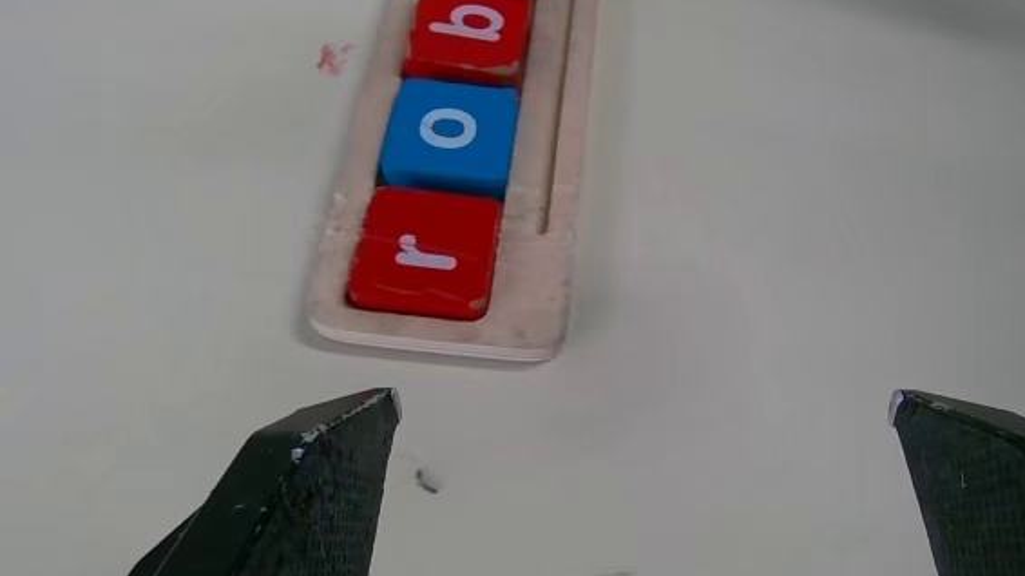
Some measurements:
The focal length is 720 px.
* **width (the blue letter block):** 3.1 centimetres.
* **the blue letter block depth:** 17.8 centimetres.
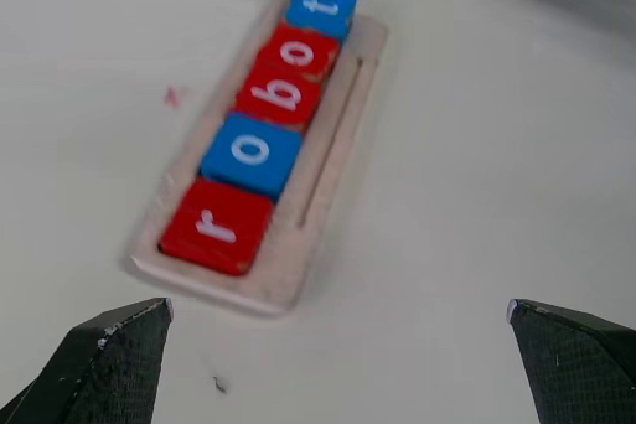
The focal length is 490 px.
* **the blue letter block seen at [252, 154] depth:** 18.2 centimetres.
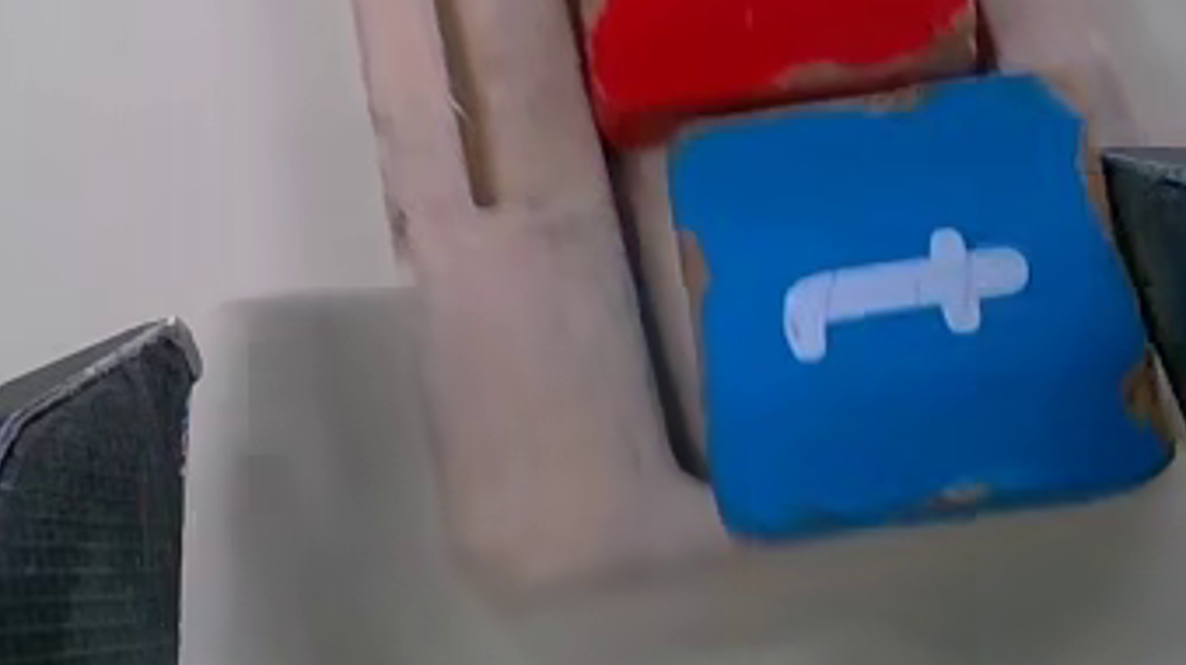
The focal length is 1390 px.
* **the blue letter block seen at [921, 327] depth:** 9.2 centimetres.
